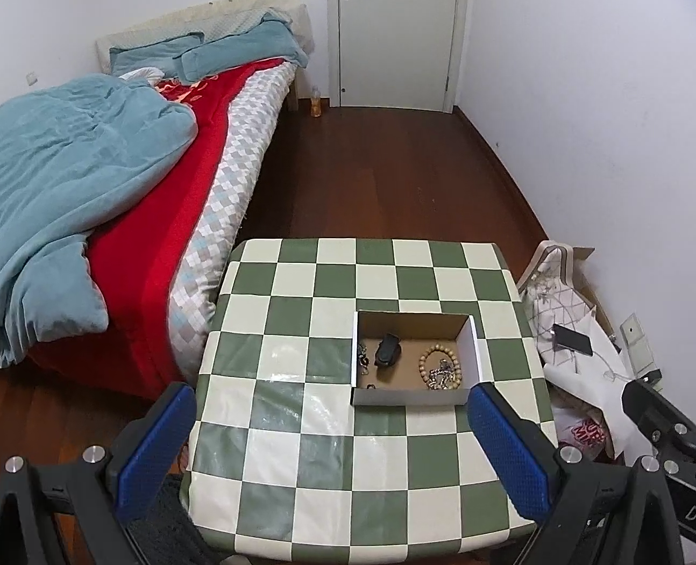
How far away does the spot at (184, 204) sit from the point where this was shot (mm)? about 676mm
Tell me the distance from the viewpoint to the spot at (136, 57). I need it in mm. about 1536mm
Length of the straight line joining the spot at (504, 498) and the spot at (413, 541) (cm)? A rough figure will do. about 14cm
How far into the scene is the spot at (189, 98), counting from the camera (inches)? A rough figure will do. about 49in
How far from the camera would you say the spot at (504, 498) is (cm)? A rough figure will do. about 36cm
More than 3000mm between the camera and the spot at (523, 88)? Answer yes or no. no
